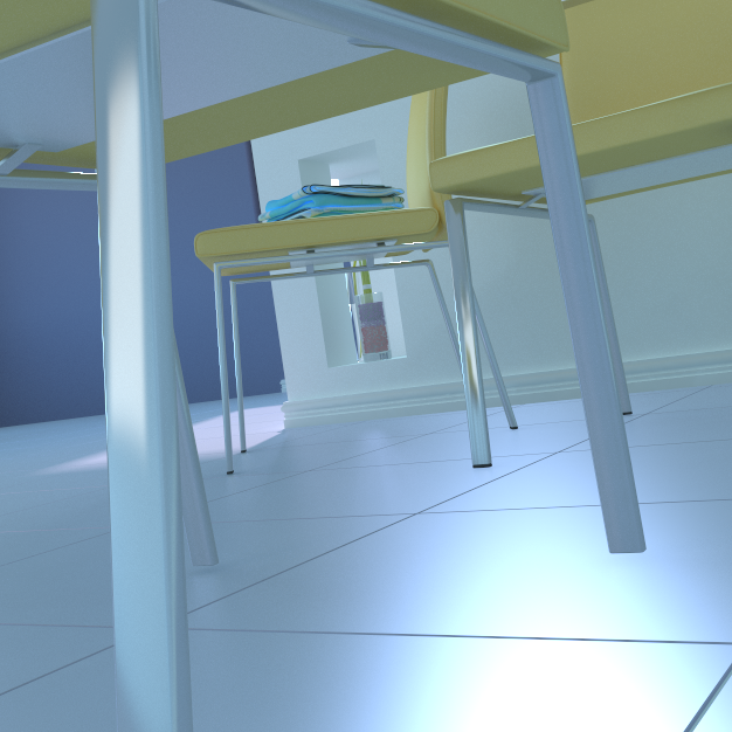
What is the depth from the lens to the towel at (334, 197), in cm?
180.8
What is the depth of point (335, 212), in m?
1.79
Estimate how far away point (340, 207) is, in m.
1.79
